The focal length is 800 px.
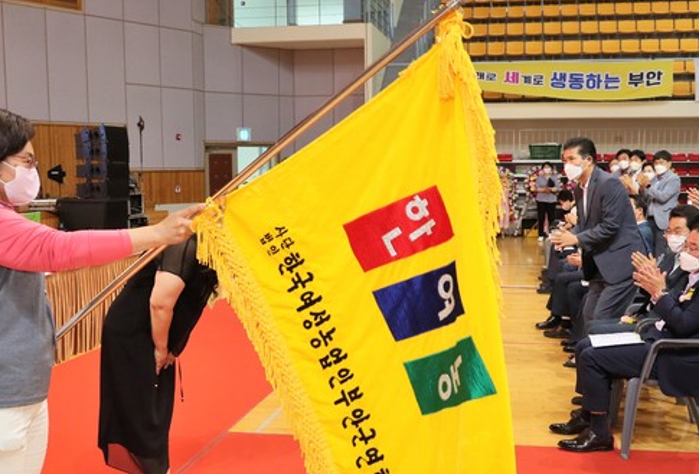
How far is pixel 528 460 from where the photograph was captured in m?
3.96

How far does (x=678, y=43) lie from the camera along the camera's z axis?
14574mm

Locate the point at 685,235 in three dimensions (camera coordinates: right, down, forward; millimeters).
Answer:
(2007, -8, 4768)

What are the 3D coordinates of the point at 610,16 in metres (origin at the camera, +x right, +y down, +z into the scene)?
(5.06, -4.27, 15.61)

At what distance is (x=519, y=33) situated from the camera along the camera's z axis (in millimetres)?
15170

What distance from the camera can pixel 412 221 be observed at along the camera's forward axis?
228cm

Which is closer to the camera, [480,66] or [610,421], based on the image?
[610,421]

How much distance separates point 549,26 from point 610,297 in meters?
11.4

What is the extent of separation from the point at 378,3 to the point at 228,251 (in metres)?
14.2

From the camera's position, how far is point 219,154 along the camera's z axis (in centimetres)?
1550

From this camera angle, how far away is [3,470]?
215 centimetres

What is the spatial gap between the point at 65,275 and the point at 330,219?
162 inches

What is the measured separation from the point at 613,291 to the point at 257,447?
243 cm

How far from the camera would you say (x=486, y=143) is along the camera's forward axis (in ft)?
7.33

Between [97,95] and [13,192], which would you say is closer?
[13,192]

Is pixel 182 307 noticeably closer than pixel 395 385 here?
No

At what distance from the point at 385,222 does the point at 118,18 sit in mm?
12471

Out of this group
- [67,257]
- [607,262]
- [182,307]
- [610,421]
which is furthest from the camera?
[607,262]

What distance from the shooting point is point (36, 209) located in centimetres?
865

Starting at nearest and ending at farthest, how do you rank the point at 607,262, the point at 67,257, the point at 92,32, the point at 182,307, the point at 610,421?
1. the point at 67,257
2. the point at 182,307
3. the point at 610,421
4. the point at 607,262
5. the point at 92,32

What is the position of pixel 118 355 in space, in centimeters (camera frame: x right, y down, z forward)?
(-96, 49, 334)

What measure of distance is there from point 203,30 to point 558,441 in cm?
1258

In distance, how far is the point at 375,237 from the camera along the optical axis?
2.27 meters
